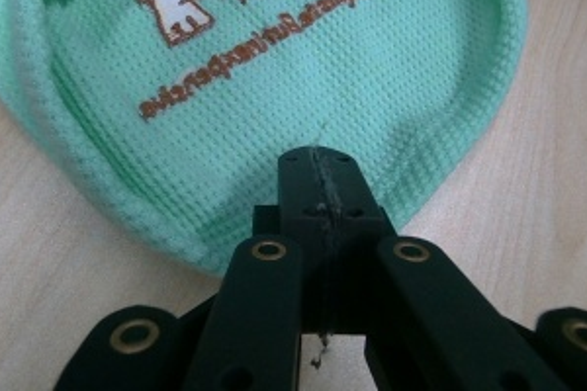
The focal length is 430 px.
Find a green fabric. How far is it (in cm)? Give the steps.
Pixel: (374, 83)
Edge pixels: (0, 96), (501, 96)
Apparent size = 501 - 0 = 501 px
True size: about 13.6 cm
Depth = focal length * true size / apparent size = 430 * 13.6 / 501 = 11.7 cm
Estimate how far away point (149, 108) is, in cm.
9.5
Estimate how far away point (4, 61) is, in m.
0.092
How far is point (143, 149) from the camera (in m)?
0.092
